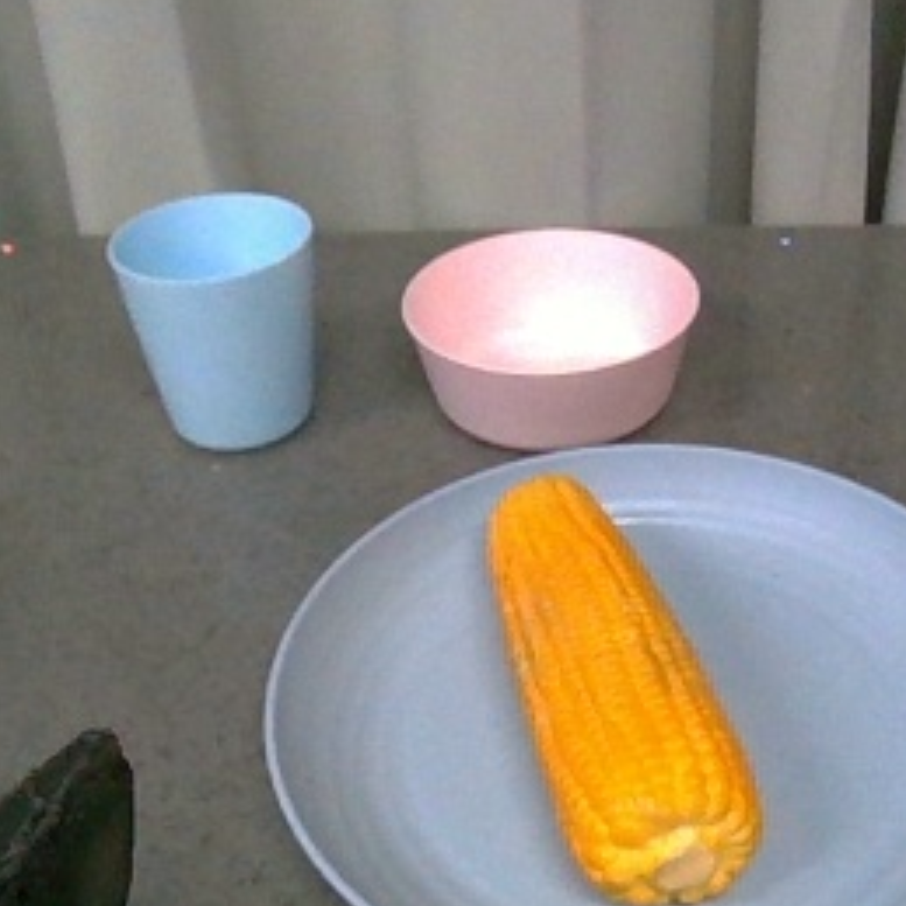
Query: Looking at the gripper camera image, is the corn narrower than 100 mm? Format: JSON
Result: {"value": true}
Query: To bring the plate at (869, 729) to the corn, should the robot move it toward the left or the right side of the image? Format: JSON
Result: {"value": "left"}
